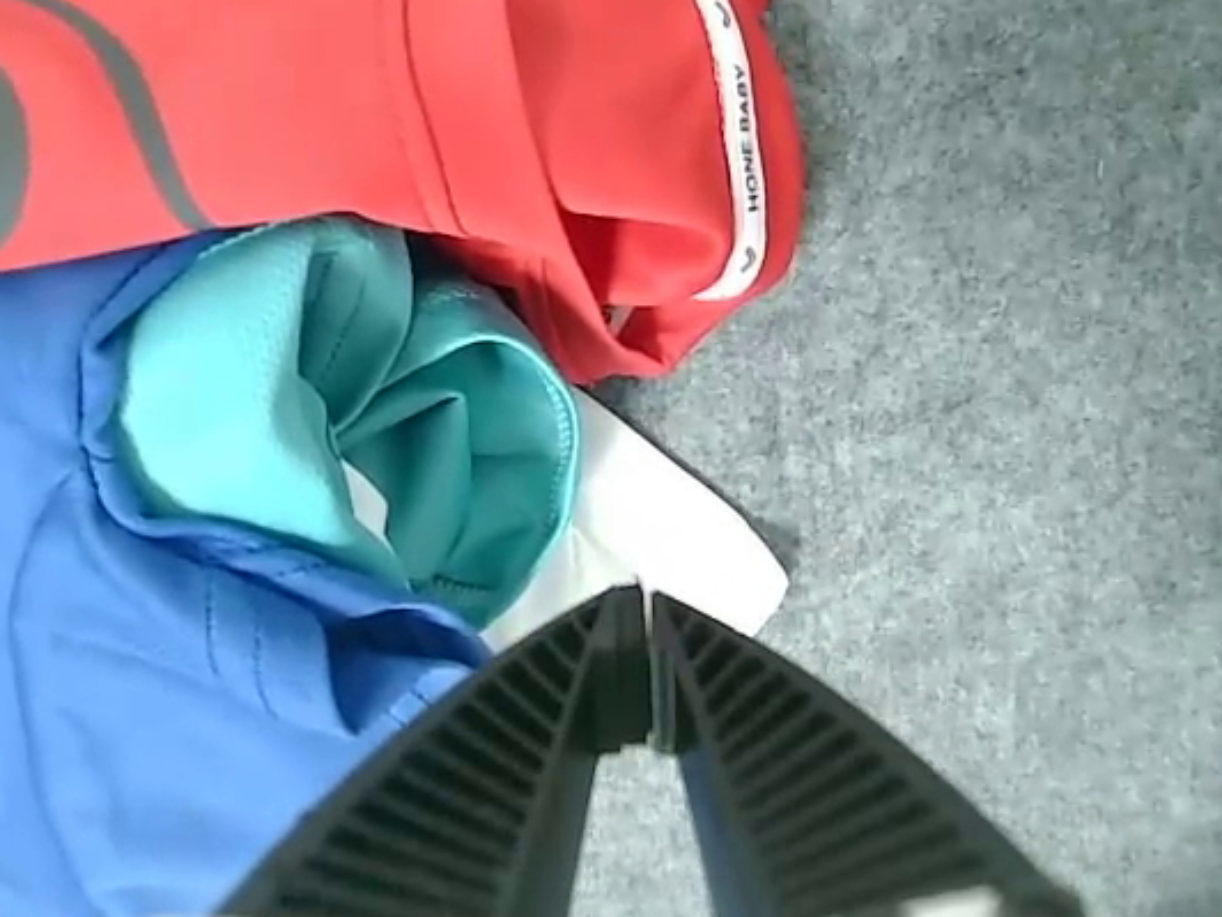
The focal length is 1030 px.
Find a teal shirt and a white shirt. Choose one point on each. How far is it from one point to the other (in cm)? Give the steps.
Teal shirt: at (347, 412), depth ≈ 19.1 cm
White shirt: at (655, 538), depth ≈ 25.5 cm
Gap across the image ≈ 6.1 cm
Depth gap = 25.5 − 19.1 = 6.4 cm
Total distance = √(gap across the image² + depth gap²) = √(6.1² + 6.4²) = 8.8 cm
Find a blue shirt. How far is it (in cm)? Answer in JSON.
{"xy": [138, 667], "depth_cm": 16.7}
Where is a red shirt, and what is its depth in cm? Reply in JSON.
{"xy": [439, 90], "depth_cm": 15.7}
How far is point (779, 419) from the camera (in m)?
0.248
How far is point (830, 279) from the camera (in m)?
0.241
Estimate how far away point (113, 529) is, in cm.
15.3
